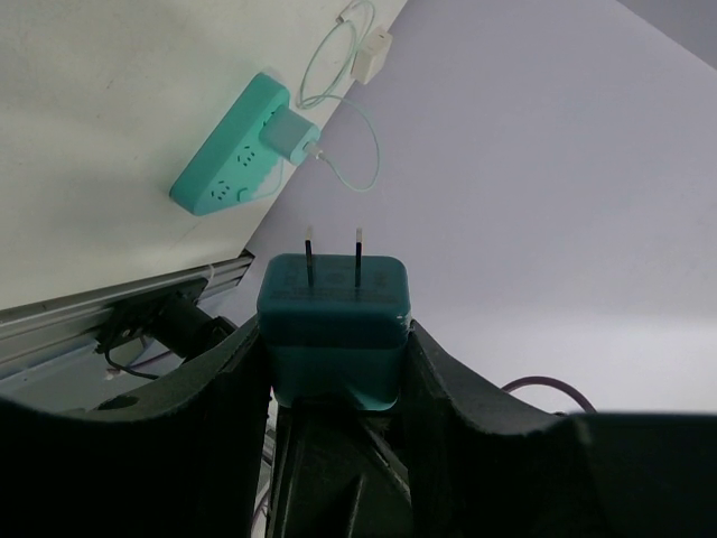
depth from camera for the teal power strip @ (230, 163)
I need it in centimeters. 41.2
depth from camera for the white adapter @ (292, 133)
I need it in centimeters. 41.4
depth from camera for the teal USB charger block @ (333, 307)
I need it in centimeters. 11.1
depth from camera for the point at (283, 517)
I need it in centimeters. 13.3
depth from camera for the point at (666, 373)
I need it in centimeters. 77.9
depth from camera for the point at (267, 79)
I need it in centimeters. 41.7
